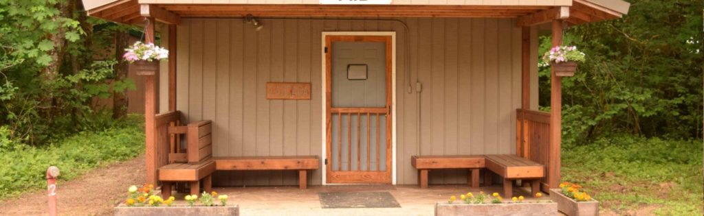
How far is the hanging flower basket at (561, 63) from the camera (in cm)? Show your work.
Edge pixels: (542, 59), (586, 59)
Physical span ≈ 38.3 cm
Span in the image = 586 - 542 = 44 px
Focal length ≈ 790 px
Depth = focal length · physical span / span in the image = 790 · 38.3 / 44 = 687.7 cm
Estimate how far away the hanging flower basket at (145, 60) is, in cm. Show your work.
Edge pixels: (122, 57), (168, 57)
Physical span ≈ 38.8 cm
Span in the image = 168 - 122 = 46 px
Depth = focal length · physical span / span in the image = 790 · 38.8 / 46 = 666.3 cm
